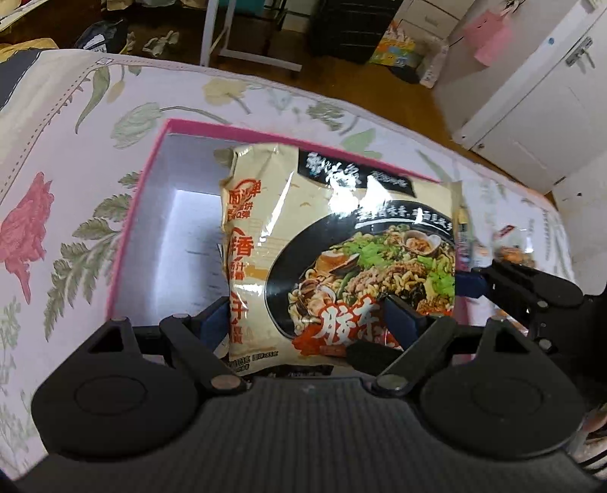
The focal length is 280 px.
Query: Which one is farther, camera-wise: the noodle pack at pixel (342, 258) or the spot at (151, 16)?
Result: the spot at (151, 16)
